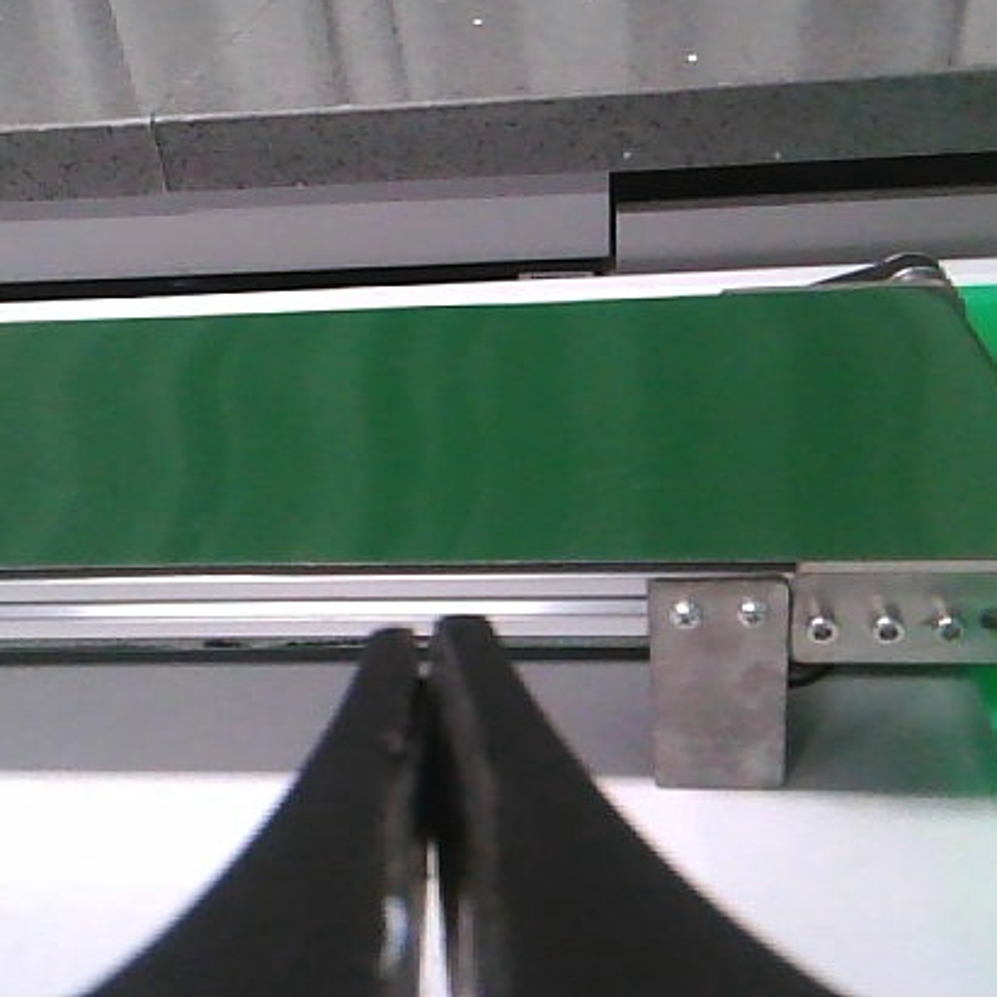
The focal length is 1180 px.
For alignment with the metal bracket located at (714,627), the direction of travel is right.
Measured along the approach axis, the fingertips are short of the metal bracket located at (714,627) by 15.0 cm.
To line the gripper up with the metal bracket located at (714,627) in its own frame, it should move 6.9 cm to the right and 8.4 cm down.
